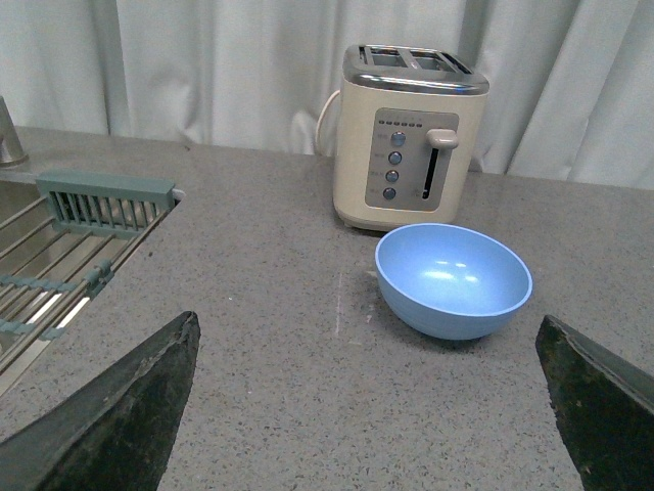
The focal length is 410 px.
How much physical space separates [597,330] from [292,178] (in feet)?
1.439

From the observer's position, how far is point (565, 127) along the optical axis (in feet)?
2.052

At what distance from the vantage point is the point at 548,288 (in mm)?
433

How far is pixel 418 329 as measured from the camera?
0.341 metres

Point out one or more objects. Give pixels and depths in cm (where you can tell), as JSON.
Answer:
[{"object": "wire rack", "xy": [61, 266]}, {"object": "grey-green slotted holder", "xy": [102, 199], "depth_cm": 60.2}]

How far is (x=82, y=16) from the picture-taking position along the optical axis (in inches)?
25.01

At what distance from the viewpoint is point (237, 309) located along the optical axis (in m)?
0.376

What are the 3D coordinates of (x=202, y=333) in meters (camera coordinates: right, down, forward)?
(-0.106, 0.071, 0.349)

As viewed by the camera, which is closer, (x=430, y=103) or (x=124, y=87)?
(x=430, y=103)

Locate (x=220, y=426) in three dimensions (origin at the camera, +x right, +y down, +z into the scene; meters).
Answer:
(-0.073, 0.120, 0.279)

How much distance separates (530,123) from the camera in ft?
2.066

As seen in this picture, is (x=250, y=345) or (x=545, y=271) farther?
(x=545, y=271)

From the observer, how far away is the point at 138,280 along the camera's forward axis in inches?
15.89

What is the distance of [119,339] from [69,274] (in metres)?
0.241

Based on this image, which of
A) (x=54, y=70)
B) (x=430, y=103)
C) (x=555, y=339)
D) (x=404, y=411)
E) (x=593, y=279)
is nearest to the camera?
(x=555, y=339)

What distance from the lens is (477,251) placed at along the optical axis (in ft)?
1.343

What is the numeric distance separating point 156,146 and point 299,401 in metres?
0.584

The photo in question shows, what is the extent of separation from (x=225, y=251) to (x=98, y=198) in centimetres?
27.9
